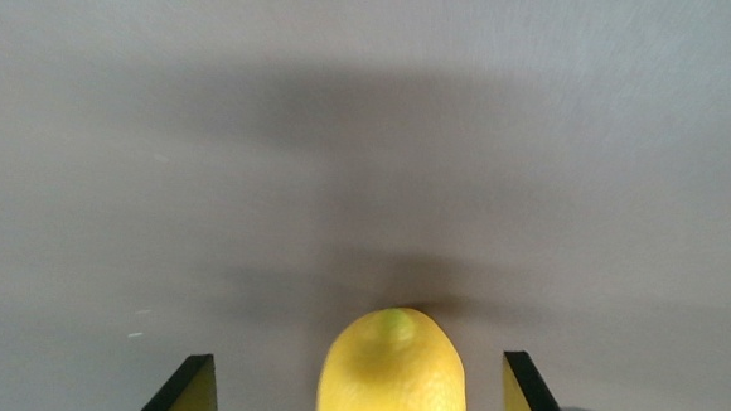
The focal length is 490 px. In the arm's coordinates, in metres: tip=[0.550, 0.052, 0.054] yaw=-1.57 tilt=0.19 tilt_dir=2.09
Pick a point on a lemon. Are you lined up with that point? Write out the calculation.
Lemon: pixel (391, 396)
Going straight down, the gripper lands at: (381, 305)
Gap right in the image: about 0.009 m
Gap up in the image: about -0.022 m
Image right, in the arm's axes = (cos(yaw), sin(yaw)) = (cos(-1.57), sin(-1.57)) = (0.001, -1.000)
Image up, in the arm's axes = (-sin(yaw), cos(yaw)) = (1.000, 0.001)
Move = gap right * image right + gap up * image up = 0.009 * (0.001, -1.000) + (-0.022) * (1.000, 0.001) = (-0.022, -0.009) m
Target = tip + move = (0.550, 0.052) + (-0.022, -0.009) = (0.528, 0.043) m
Distance to move = sqrt((-0.022)^2 + (-0.009)^2) = 0.024 m
Lined up (within 0.02 m)? 0.024 >= 0.02, so no
